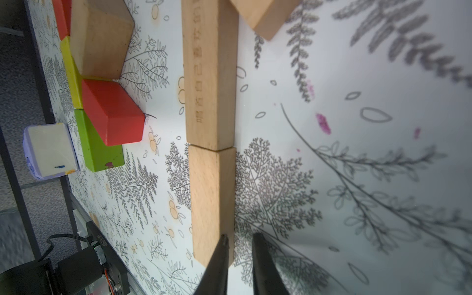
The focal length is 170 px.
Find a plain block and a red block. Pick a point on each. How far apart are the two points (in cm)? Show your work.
Plain block: pixel (102, 23), depth ≈ 12.3 cm
Red block: pixel (113, 113), depth ≈ 13.3 cm
Gap across the image ≈ 6.0 cm
Depth gap = 13.3 − 12.3 = 1.0 cm
Distance = √(gap across the image² + depth gap²) = √(6.0² + 1.0²) = 6.1 cm
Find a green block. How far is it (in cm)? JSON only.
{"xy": [102, 157], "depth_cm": 18.0}
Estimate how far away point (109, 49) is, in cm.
13.9
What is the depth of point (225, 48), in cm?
7.5
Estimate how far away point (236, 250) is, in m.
0.108
